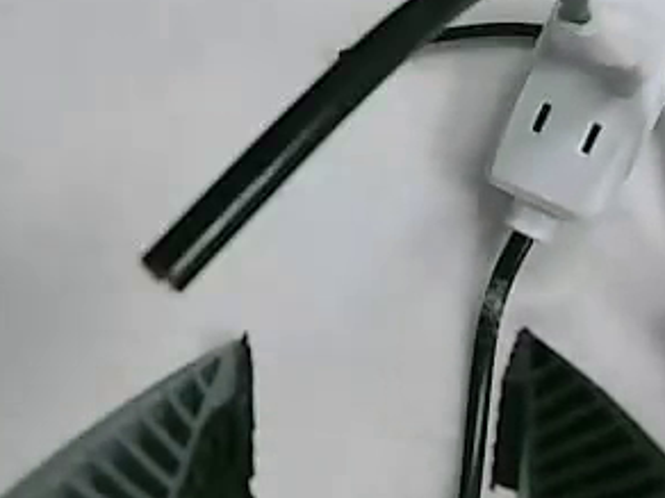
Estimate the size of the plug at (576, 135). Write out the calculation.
Physical size ~ 5.3 cm
Opposite edges: (537, 237), (623, 14)
Apparent size = sqrt((623 - 537)**2 + (237 - 14)**2) = 239 px
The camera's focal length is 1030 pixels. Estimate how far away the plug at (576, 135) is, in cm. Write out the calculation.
Distance from the camera = focal length * physical size / apparent size = 1030 * 5.3 / 239 = 22.8 cm
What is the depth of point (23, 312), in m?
0.269
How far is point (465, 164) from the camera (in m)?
0.254
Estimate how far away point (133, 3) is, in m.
0.273
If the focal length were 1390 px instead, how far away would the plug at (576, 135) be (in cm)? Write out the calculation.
Distance from the camera = focal length * physical size / apparent size = 1390 * 5.3 / 239 = 30.8 cm
